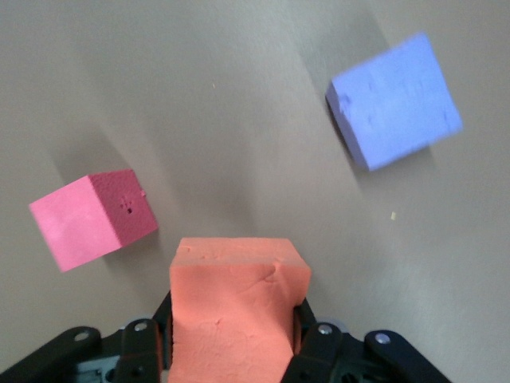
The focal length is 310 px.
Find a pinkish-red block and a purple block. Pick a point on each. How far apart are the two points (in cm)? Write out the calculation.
Pinkish-red block: at (100, 213), depth ~ 22.9 cm
Purple block: at (392, 104), depth ~ 18.8 cm
Offset across the image ~ 21.2 cm
Depth offset = 22.9 - 18.8 = 4.1 cm
Distance = sqrt(offset across the image**2 + depth offset**2) = sqrt(21.2**2 + 4.1**2) = 21.6 cm
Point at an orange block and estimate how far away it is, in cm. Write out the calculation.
Location: (236, 287)
Opposite edges: (172, 309), (293, 311)
Size in the image = sqrt((293 - 172)**2 + (311 - 309)**2) = 121 px
Real size ~ 5.2 cm
Distance from the camera = focal length * real size / size in the image = 310 * 5.2 / 121 = 13.3 cm
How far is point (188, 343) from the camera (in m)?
0.133
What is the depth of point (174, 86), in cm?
26.3
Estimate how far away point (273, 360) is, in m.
0.136
